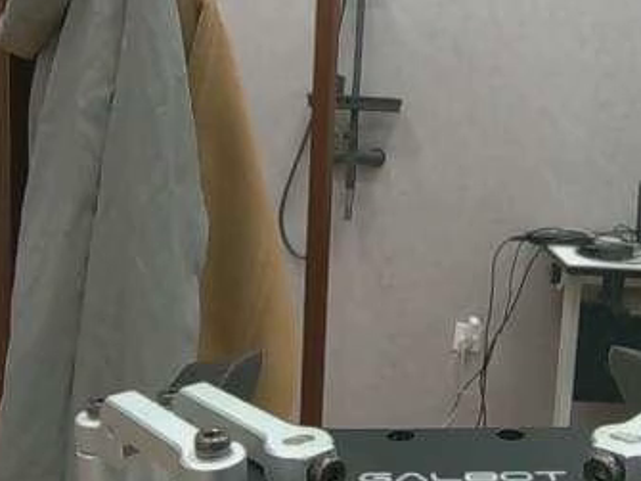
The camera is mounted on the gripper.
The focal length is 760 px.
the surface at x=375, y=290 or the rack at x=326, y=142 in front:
The rack at x=326, y=142
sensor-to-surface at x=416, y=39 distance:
2.29 m
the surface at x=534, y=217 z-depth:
2.34 m
